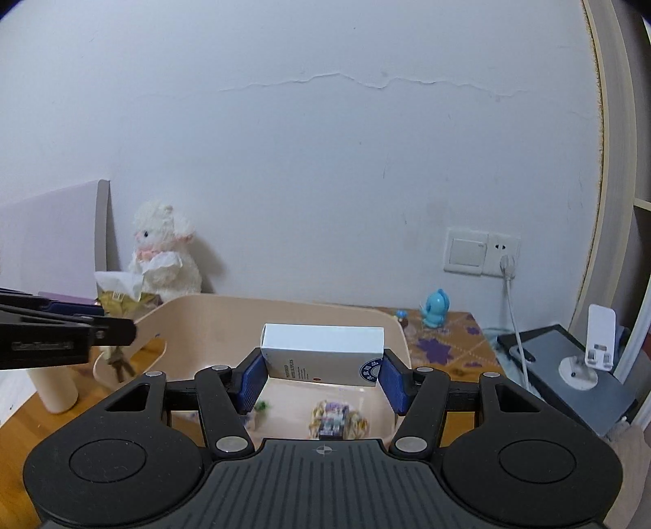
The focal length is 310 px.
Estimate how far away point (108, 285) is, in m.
0.477
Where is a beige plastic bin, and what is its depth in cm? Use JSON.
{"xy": [204, 329], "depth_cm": 40.0}
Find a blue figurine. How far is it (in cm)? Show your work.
Location: (437, 304)
Edges: (428, 326), (441, 288)
Span in the image = √((441 − 428)² + (326 − 288)²) = 40 px
True span ≈ 7.4 cm
Distance = focal length × true span / span in the image = 310 × 7.4 / 40 = 57.4 cm
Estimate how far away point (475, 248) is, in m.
0.555
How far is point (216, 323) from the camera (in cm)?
39.5
